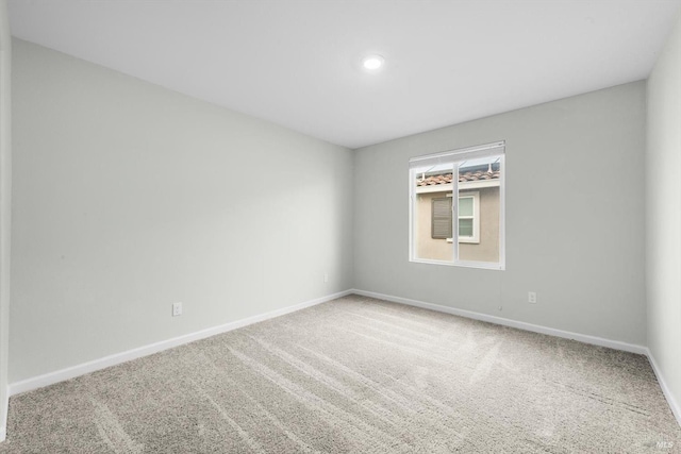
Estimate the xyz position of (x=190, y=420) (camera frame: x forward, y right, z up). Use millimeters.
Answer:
(1700, -862, -1117)

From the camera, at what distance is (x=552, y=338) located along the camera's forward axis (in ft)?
9.45

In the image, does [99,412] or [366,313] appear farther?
[366,313]

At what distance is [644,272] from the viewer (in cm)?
251

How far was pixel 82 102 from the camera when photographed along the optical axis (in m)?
2.20

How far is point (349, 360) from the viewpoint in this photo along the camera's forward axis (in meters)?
2.46

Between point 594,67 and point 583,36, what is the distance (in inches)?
21.9

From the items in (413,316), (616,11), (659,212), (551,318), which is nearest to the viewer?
(616,11)

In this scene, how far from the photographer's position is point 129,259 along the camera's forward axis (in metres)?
2.42

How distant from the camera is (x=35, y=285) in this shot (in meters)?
2.00

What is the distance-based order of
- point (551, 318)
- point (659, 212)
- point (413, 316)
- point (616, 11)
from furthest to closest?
1. point (413, 316)
2. point (551, 318)
3. point (659, 212)
4. point (616, 11)

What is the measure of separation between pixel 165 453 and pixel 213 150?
2.47 m

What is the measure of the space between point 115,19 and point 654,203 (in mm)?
3937

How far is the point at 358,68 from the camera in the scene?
233 centimetres

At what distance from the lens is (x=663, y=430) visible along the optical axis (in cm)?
161

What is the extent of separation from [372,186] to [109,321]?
136 inches

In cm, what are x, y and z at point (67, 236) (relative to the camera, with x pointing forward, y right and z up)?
(213, -197, -7)

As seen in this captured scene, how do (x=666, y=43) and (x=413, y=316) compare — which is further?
(x=413, y=316)

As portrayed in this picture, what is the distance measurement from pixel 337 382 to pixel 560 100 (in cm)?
331

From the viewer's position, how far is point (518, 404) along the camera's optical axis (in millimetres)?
1855

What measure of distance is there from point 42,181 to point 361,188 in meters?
3.56

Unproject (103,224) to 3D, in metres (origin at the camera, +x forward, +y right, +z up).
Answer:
(2.29, -1.84, 0.02)

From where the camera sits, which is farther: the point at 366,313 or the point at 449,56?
the point at 366,313
